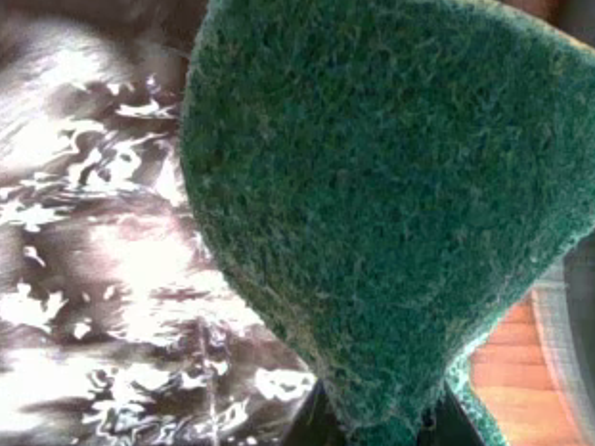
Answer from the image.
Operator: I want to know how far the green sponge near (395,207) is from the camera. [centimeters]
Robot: Close to 8.5 cm.
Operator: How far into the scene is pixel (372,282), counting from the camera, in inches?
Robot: 3.4 in or so.
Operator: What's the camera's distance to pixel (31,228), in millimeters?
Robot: Pixel (31,228) sits about 181 mm away.
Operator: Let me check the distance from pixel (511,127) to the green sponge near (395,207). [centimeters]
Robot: Looks like 2.0 cm.
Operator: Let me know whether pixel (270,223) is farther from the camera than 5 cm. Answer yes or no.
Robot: Yes.
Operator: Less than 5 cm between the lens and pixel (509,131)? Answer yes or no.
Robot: No.
